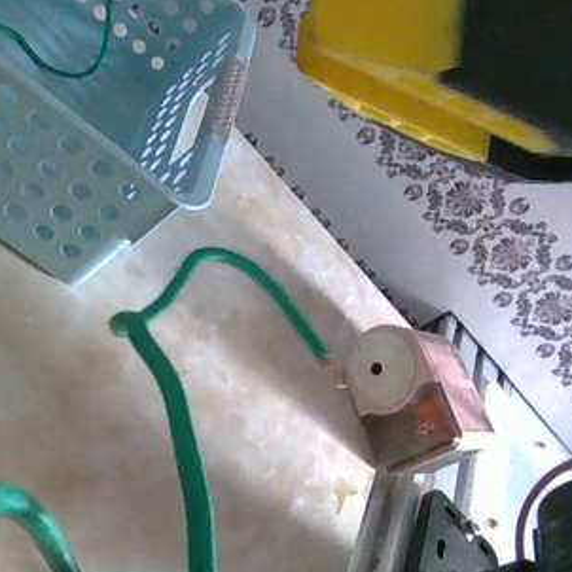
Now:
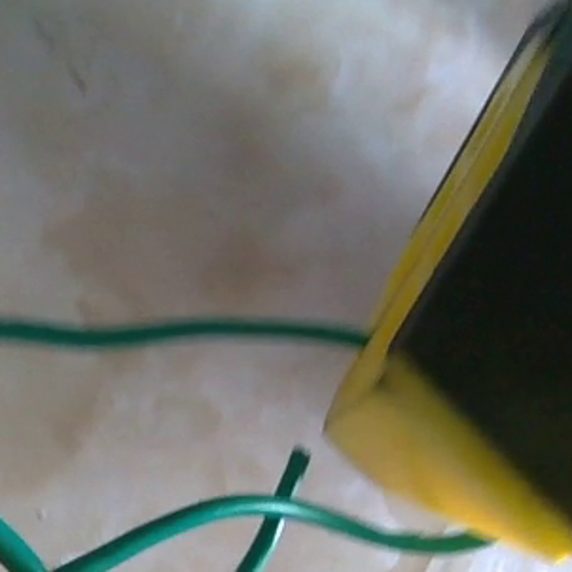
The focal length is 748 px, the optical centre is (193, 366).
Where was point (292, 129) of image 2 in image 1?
[97, 392]
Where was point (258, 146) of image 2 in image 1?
[75, 402]
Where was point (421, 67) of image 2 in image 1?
[180, 357]
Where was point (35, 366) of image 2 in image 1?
out of view
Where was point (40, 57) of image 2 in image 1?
out of view
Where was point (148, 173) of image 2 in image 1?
[5, 415]
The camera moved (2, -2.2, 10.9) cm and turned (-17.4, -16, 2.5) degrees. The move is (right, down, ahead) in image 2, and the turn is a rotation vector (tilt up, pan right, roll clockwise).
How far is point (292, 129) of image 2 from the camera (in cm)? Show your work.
Match in image 1: (97, 392)
Lens distortion: small
Corrected for the turn = (97, 392) rotated by (17.4, 16, -2.5) degrees = (305, 158)
Disparity in y = 158 − 129 = 29 px
Pixels from centre = 158 − 366 = -208 px
Depth = (focal length × move down − pixels from centre × move ahead) ÷ disparity = (748 × (-2.2) − (-208) × 10.9) ÷ 29 = (-1645.6 − (-2267.2)) ÷ 29 = 621.6 ÷ 29 = 21.4 cm
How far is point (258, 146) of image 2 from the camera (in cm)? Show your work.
Match in image 1: (75, 402)
Lens distortion: small
Corrected for the turn = (75, 402) rotated by (17.4, 16, -2.5) degrees = (283, 170)
Disparity in x = 283 − 258 = 25 px
Pixels from centre = 283 − 193 = 90 px
Depth = (focal length × move right − pixels from centre × move ahead) ÷ disparity = (748 × 2 − 90 × 10.9) ÷ 25 = (1496 − 981) ÷ 25 = 515 ÷ 25 = 20.6 cm
